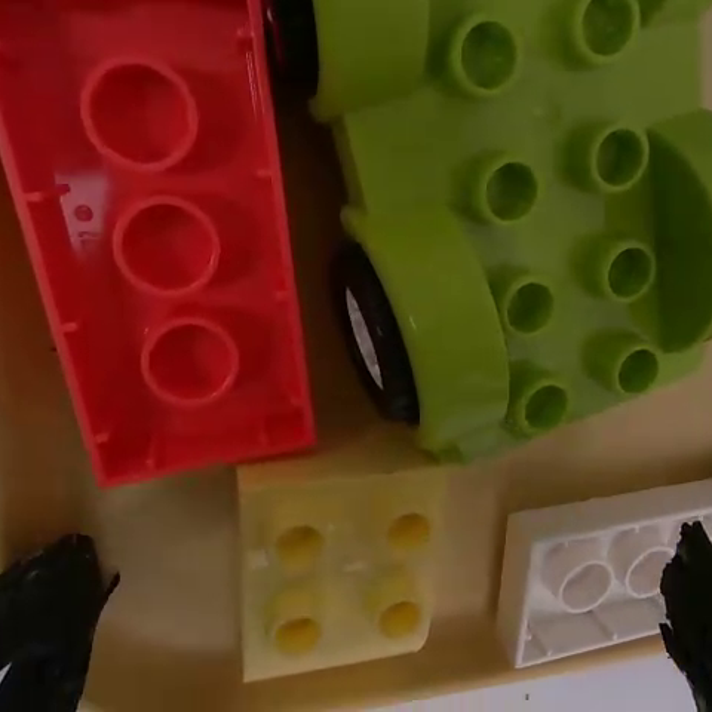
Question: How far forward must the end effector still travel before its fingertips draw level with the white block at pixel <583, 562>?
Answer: Approx. 0.8 in.

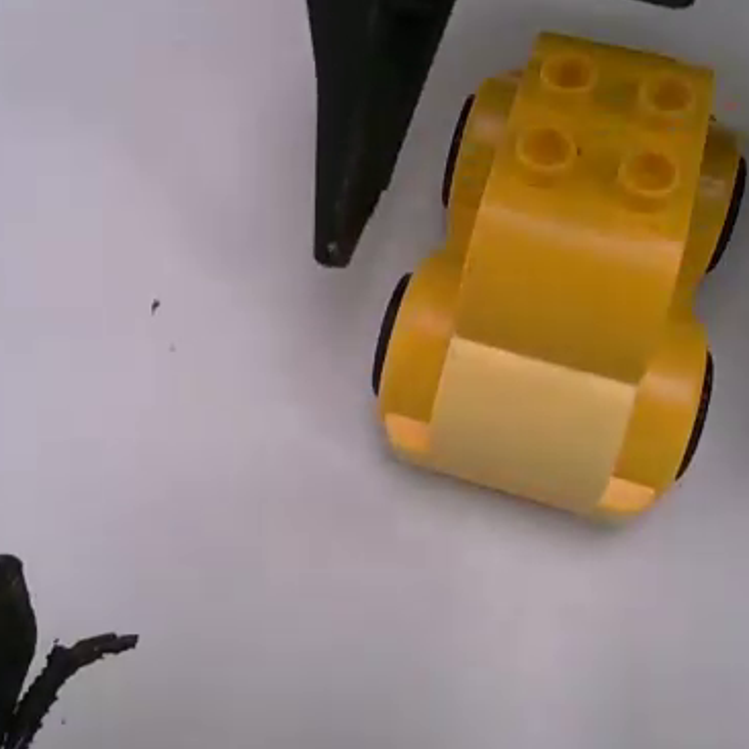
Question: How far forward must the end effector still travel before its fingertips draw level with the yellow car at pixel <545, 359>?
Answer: Approx. 1.8 in.

